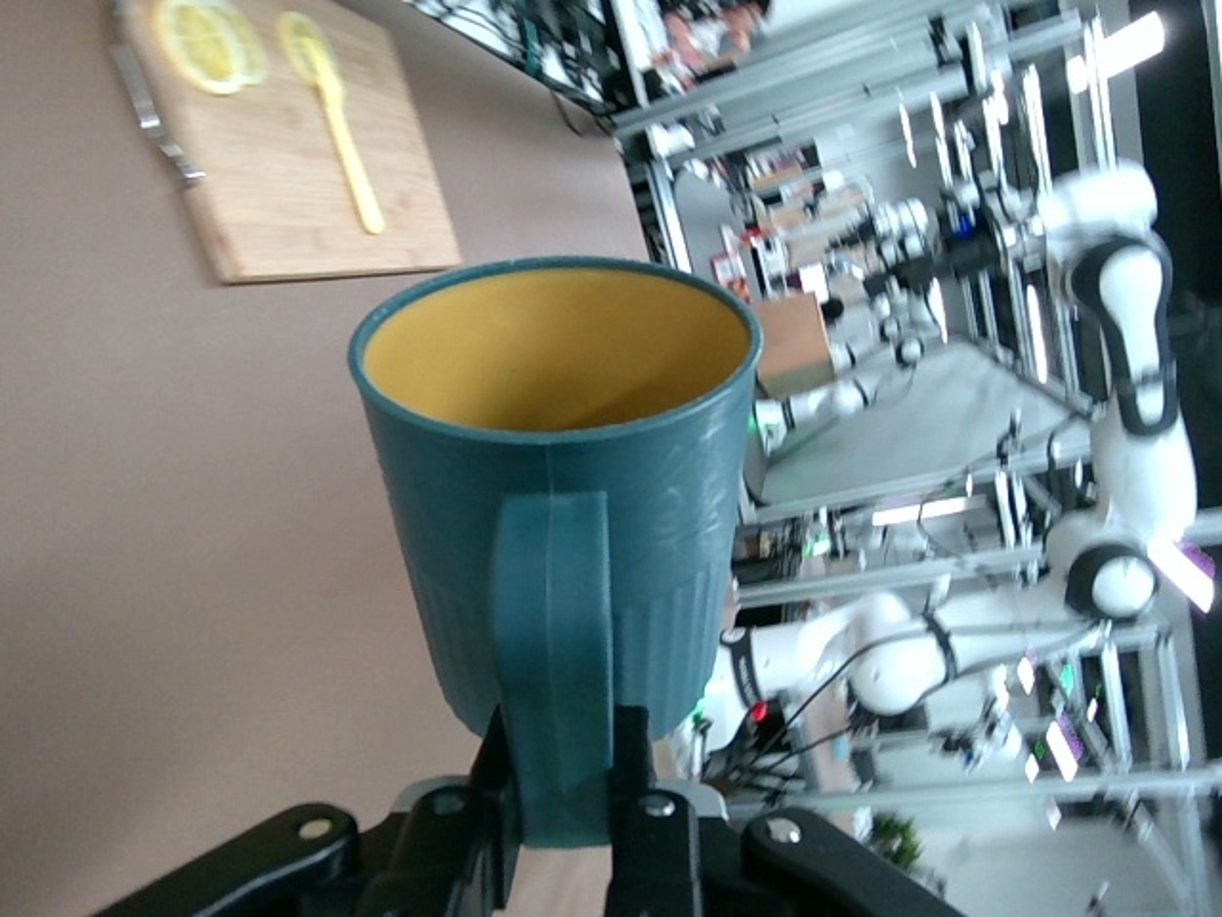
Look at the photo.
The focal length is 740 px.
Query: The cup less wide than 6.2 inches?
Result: yep
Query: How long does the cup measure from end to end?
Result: 4.3 inches
